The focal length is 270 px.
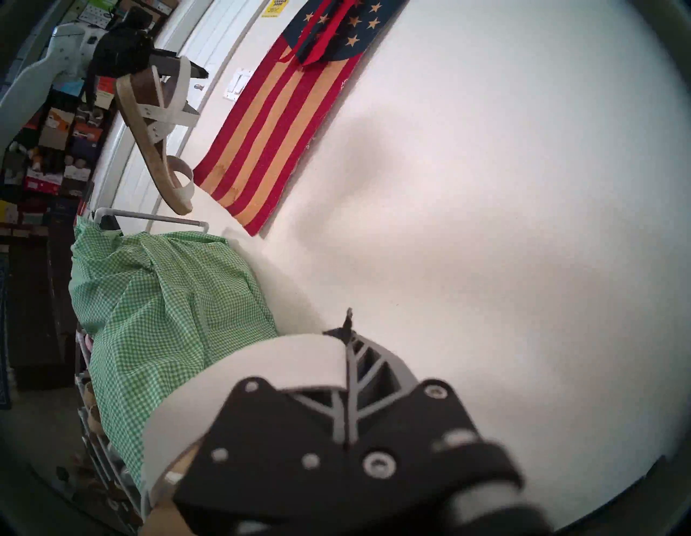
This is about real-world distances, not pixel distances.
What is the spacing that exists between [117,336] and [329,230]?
412 millimetres

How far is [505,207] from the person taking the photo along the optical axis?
0.40 meters

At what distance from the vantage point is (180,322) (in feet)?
1.27

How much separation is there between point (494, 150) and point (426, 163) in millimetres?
117

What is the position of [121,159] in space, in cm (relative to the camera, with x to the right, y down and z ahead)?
(-125.1, -58.7, 128.8)

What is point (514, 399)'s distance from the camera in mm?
373

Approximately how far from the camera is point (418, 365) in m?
0.45

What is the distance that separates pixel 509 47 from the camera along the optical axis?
402 mm

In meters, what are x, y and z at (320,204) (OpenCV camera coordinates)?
(-0.046, -0.129, 0.577)

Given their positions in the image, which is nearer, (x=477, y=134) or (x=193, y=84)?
(x=477, y=134)

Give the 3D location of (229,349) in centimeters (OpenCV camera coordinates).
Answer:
(-20.0, 15.5, 45.1)

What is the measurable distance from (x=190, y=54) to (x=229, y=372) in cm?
164.4

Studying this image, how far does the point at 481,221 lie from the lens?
1.381ft

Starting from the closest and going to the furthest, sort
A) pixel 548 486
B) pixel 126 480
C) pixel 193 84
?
pixel 548 486 → pixel 126 480 → pixel 193 84

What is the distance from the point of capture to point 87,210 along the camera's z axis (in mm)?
1371

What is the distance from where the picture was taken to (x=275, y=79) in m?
0.67

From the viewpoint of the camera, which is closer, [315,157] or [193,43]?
[315,157]

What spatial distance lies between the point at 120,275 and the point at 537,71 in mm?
809

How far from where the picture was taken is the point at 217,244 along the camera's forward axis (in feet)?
1.84

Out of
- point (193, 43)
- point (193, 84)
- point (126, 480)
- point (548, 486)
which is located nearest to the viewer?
point (548, 486)

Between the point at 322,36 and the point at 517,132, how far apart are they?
1.713ft

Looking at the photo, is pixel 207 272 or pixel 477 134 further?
pixel 207 272

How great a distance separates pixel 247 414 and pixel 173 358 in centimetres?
35.4
